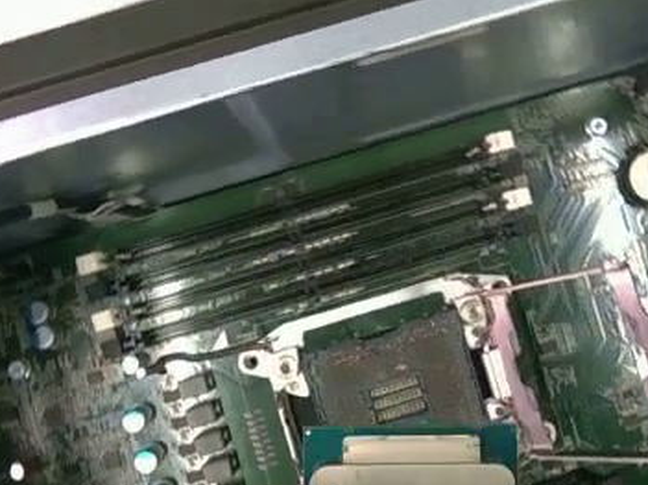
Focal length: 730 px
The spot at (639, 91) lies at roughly 265 millimeters from the camera.
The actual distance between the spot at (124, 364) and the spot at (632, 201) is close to 194 millimeters.
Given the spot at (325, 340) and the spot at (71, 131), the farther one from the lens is the spot at (325, 340).
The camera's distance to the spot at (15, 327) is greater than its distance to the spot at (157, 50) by 154 millimeters.
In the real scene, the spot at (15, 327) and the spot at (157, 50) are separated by 187 millimeters, point to point.
